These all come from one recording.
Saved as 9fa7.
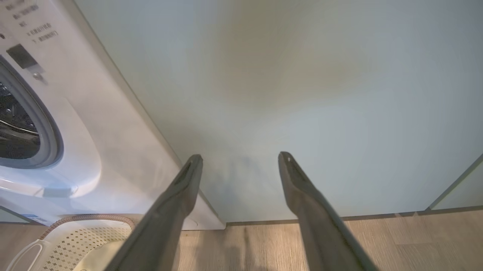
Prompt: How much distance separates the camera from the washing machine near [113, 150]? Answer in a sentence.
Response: The washing machine near [113, 150] has a depth from the camera of 0.248 m.

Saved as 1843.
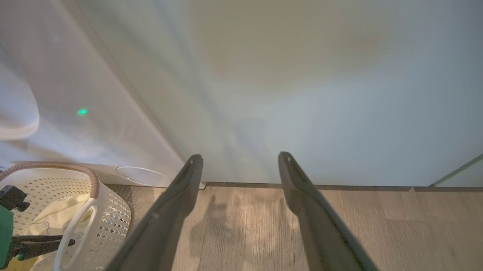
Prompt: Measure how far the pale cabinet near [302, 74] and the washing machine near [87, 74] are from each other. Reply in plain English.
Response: Straight-line distance, the pale cabinet near [302, 74] to the washing machine near [87, 74]: 0.194 m.

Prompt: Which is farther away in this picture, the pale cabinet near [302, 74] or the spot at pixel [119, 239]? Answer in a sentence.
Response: Depth comparison of the pale cabinet near [302, 74] and the spot at pixel [119, 239]: the farther is the spot at pixel [119, 239].

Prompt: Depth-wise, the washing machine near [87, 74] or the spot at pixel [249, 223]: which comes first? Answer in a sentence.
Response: Checking the washing machine near [87, 74] against the spot at pixel [249, 223], the one with less depth is the washing machine near [87, 74].

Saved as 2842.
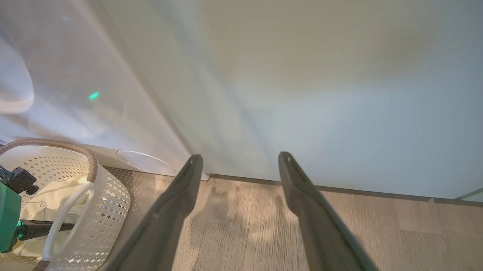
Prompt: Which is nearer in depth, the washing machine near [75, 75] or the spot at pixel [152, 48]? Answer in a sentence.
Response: The nearer to the camera, of the washing machine near [75, 75] and the spot at pixel [152, 48], is the spot at pixel [152, 48].

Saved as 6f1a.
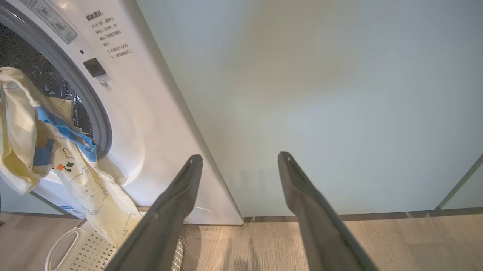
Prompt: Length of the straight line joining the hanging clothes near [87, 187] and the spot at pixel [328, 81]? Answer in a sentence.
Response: The straight-line distance between the hanging clothes near [87, 187] and the spot at pixel [328, 81] is 0.510 m.

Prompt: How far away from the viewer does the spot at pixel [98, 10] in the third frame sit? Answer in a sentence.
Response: The range from the camera to the spot at pixel [98, 10] in the third frame is 0.117 m.

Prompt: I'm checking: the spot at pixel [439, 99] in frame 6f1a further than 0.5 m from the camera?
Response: no

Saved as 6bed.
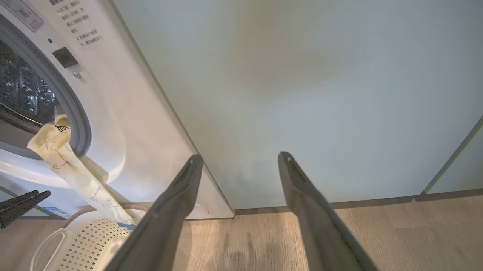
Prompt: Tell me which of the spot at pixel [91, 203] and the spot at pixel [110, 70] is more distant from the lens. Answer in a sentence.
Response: Between the spot at pixel [110, 70] and the spot at pixel [91, 203], the one that lies farther from the camera is the spot at pixel [91, 203].

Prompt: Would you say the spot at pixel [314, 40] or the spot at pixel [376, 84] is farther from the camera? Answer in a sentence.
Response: Measured from the camera, the farther of the spot at pixel [314, 40] and the spot at pixel [376, 84] is the spot at pixel [376, 84].

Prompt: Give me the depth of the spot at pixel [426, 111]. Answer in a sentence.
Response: The distance between the lens and the spot at pixel [426, 111] is 0.235 m.

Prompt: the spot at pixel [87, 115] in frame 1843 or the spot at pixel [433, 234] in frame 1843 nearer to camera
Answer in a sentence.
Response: Checking the spot at pixel [87, 115] in frame 1843 against the spot at pixel [433, 234] in frame 1843, the one with less depth is the spot at pixel [87, 115] in frame 1843.

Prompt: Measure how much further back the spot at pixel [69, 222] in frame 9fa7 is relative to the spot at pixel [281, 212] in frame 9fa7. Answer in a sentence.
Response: The distance from the camera to the spot at pixel [69, 222] in frame 9fa7 exceeds that to the spot at pixel [281, 212] in frame 9fa7 by 0.064 m.

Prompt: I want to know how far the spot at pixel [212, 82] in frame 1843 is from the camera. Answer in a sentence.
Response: The spot at pixel [212, 82] in frame 1843 has a depth from the camera of 0.163 m.

